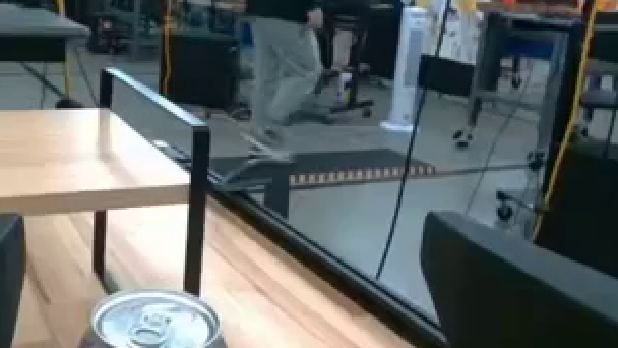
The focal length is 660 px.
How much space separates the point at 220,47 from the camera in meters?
3.730

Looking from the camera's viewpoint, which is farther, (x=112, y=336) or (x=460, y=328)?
(x=112, y=336)

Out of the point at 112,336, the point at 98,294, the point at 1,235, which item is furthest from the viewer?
the point at 98,294

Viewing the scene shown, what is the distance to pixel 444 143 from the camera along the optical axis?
3.940 m

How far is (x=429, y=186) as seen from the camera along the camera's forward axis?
11.688 ft

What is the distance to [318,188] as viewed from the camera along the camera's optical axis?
3484 mm

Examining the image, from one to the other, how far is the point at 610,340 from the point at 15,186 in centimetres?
31.6

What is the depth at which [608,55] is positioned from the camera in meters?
2.111

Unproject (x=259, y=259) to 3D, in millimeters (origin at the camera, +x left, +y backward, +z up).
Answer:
(49, -627, -79)

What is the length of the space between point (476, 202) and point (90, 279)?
2.760 metres

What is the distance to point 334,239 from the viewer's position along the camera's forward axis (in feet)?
9.487

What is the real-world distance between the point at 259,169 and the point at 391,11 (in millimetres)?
3050

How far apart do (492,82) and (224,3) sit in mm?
1476

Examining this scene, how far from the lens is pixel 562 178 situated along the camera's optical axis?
7.584ft

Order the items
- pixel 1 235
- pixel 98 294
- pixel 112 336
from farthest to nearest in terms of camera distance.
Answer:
pixel 98 294, pixel 112 336, pixel 1 235

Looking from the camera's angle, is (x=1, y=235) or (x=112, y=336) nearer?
(x=1, y=235)

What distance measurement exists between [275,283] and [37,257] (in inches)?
8.28

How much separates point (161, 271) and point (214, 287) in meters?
0.051

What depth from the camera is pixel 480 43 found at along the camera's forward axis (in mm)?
3258

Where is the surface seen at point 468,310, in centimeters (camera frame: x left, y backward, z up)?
(-2.2, -10.2, -1.9)

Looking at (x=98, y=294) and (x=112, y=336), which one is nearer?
(x=112, y=336)

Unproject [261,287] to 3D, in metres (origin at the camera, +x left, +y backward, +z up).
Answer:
(0.043, -0.574, -0.096)

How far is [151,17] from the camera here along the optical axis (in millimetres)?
3877
